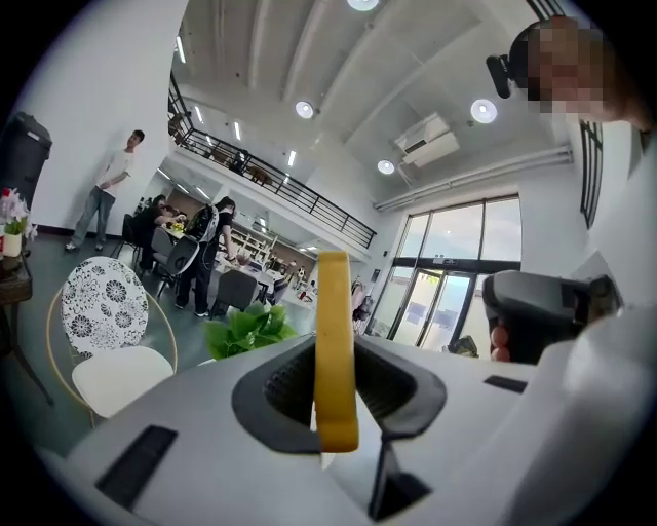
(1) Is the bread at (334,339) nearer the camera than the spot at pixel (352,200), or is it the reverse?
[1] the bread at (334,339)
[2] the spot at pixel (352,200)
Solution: [1]
